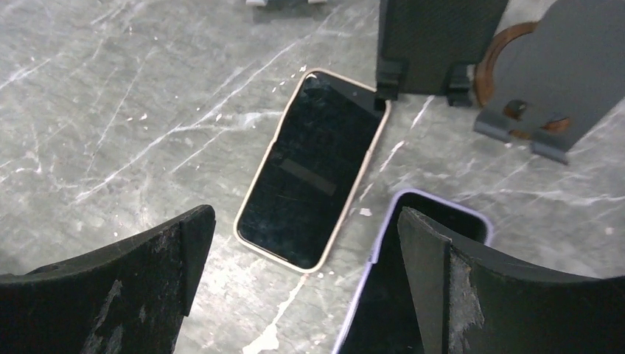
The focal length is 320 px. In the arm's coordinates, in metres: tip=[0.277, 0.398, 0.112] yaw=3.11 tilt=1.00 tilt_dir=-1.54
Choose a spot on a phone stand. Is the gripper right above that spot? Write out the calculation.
Phone stand: at (561, 86)
Where the gripper would land: (323, 216)
Gap right in the image: about 0.157 m
Gap up in the image: about 0.083 m
Image right, in the arm's axes = (cos(yaw), sin(yaw)) = (cos(3.11), sin(3.11)) = (-1.000, 0.032)
Image up, in the arm's axes = (-sin(yaw), cos(yaw)) = (-0.032, -1.000)
Move = gap right * image right + gap up * image up = 0.157 * (-1.000, 0.032) + 0.083 * (-0.032, -1.000) = (-0.160, -0.078) m
Target = tip + move = (0.277, 0.398) + (-0.160, -0.078) = (0.117, 0.320) m
Length of the move = sqrt((-0.160)^2 + (-0.078)^2) = 0.178 m
Lined up (within 0.02 m)? 0.178 >= 0.02, so no
